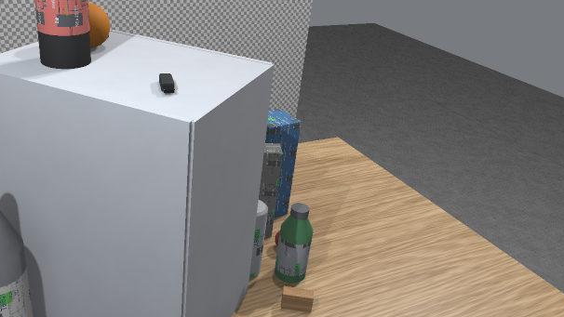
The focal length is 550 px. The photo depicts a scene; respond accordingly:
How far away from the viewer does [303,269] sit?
948 mm

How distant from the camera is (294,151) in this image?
1.076 metres

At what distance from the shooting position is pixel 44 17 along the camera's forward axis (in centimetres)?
61.3

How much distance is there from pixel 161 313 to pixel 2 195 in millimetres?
257

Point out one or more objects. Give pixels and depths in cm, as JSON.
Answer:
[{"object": "block", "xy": [297, 299], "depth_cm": 88.1}]

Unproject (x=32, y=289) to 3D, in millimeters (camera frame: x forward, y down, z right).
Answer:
(743, 183, -349)

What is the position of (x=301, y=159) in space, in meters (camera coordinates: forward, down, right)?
(1.375, 0.002, 0.046)

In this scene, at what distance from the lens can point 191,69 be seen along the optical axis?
0.688 metres

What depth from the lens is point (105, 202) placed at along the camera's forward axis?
2.055ft

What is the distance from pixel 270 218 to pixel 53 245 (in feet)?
1.470

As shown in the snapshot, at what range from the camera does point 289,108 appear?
167.9 centimetres

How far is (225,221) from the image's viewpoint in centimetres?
71.6

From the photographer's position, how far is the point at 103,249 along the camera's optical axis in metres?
0.659
